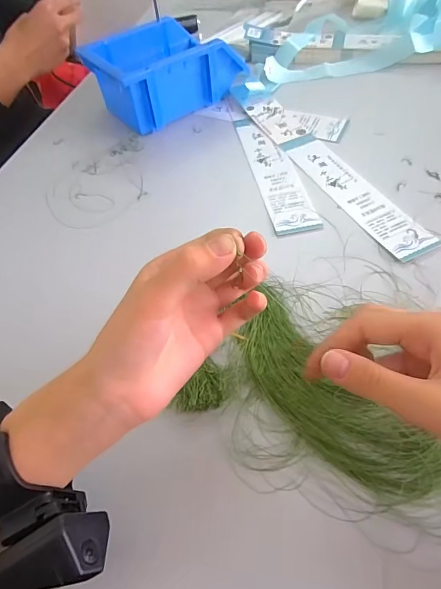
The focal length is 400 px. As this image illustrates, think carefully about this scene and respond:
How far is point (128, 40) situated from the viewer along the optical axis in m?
0.518

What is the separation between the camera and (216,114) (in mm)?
527

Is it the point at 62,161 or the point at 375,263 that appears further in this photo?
the point at 62,161

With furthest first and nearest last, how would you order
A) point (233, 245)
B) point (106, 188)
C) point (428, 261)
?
1. point (106, 188)
2. point (428, 261)
3. point (233, 245)

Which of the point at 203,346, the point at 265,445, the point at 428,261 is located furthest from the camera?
the point at 428,261

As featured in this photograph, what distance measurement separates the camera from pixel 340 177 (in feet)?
1.417

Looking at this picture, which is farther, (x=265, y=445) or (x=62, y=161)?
(x=62, y=161)

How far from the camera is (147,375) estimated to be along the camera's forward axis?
0.677ft

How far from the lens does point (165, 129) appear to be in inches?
20.16

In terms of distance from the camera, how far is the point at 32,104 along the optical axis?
0.653 m

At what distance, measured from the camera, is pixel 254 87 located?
55.9 cm

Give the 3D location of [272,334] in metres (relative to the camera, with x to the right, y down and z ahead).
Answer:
(0.041, 0.032, 0.314)

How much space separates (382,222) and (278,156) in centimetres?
15.0

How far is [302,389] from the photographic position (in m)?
0.286

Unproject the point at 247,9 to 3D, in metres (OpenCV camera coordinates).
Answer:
(0.050, -0.527, 0.733)

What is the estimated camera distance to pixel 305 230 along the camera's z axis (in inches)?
15.38

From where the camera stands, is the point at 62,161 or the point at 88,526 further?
the point at 62,161

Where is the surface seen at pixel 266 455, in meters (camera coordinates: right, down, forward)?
(0.031, 0.108, 0.266)

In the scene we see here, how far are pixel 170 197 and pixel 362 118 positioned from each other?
0.859ft

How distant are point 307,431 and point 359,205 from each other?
0.243 m

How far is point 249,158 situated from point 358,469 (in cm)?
34.7

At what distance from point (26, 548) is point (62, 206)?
1.099 feet

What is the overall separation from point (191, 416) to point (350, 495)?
11.5cm
